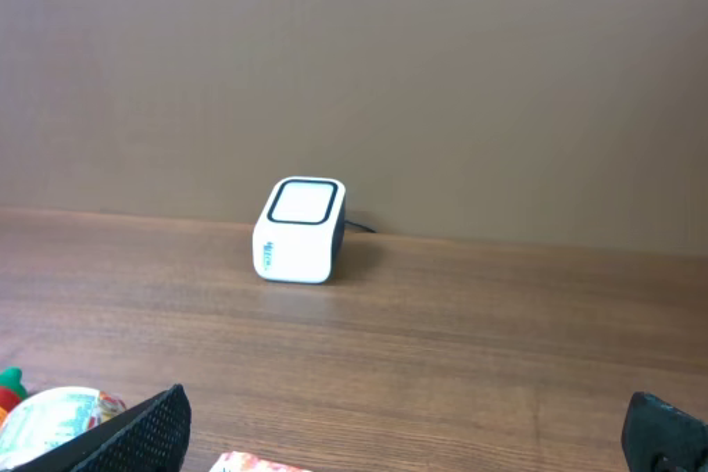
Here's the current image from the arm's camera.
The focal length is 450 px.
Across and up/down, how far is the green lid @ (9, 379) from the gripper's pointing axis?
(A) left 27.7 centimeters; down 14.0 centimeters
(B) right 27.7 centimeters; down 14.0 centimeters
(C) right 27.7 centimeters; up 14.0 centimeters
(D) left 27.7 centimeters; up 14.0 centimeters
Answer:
(A) left 27.7 centimeters; down 14.0 centimeters
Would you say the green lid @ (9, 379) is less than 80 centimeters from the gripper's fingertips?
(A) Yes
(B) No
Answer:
(A) Yes
